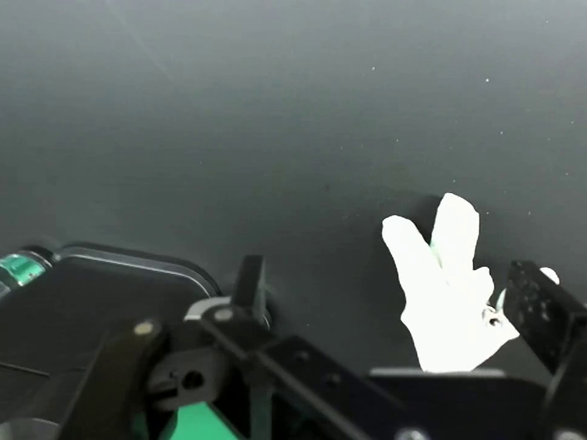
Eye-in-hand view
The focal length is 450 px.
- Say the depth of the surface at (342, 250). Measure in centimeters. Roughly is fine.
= 59
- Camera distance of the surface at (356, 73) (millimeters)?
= 504
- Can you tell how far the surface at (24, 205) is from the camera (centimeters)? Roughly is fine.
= 67
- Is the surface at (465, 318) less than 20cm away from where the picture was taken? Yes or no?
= no
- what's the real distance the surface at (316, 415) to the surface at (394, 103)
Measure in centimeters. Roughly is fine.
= 47
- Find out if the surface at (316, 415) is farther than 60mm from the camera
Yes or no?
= yes
